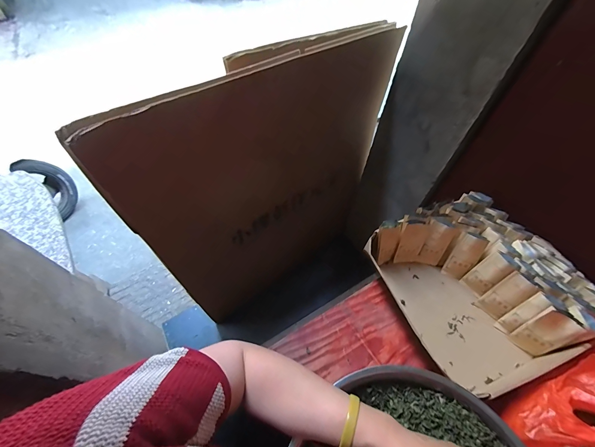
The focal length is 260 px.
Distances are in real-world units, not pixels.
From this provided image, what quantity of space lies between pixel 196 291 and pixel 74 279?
265 mm

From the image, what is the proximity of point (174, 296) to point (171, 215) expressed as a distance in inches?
27.81

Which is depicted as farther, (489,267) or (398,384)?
(489,267)

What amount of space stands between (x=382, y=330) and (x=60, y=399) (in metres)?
0.470

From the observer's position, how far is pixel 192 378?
0.275 meters

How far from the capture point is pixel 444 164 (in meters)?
0.661

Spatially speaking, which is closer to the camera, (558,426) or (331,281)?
(558,426)

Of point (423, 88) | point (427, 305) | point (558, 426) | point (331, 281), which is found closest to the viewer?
point (558, 426)

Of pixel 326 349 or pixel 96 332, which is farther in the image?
pixel 96 332

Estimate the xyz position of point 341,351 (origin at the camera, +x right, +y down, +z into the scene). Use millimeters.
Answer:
(81, 239, 484)

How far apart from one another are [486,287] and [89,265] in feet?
5.300

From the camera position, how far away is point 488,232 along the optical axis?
0.536 metres

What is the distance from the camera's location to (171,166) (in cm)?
51.3

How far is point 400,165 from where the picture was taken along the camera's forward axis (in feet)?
2.620

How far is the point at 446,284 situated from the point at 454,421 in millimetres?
281

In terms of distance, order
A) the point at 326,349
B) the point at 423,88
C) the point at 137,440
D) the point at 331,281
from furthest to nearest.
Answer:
the point at 331,281, the point at 423,88, the point at 326,349, the point at 137,440

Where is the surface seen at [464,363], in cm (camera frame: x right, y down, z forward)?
(30.6, 25.6, 47.5)

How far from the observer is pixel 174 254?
62.3 centimetres

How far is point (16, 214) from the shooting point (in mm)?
743

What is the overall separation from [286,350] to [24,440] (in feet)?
1.215

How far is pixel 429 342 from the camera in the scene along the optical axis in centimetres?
49.5

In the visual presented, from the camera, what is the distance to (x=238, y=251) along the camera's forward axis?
757 millimetres

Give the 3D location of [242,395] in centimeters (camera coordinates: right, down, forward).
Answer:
(-7.1, 22.0, 33.2)
